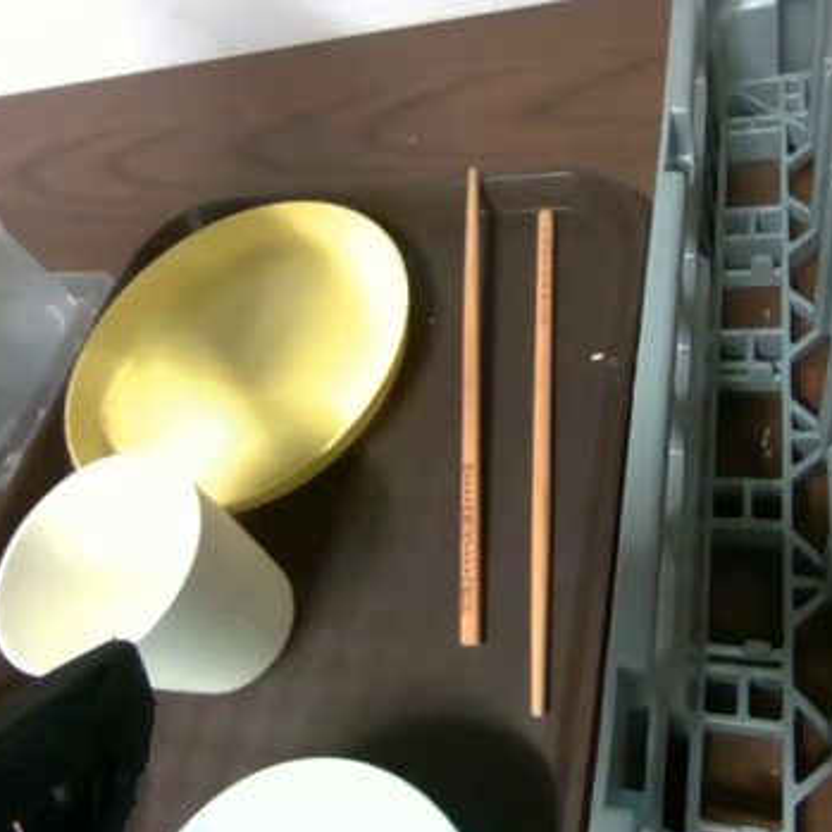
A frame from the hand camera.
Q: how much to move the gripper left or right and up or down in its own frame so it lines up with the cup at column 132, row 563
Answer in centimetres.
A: 13.5 centimetres to the left and 8.6 centimetres down
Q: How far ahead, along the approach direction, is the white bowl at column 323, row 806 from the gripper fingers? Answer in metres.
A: 0.094 metres
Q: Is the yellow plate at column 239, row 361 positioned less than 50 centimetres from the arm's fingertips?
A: yep
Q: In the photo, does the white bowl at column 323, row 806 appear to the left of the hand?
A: yep
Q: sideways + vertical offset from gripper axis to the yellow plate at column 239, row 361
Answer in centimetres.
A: 14.3 centimetres to the left and 6.3 centimetres down
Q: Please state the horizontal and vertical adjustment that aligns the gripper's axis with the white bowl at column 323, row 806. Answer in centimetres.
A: 6.0 centimetres to the left and 13.4 centimetres down
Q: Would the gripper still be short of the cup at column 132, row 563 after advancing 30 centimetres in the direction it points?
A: nope
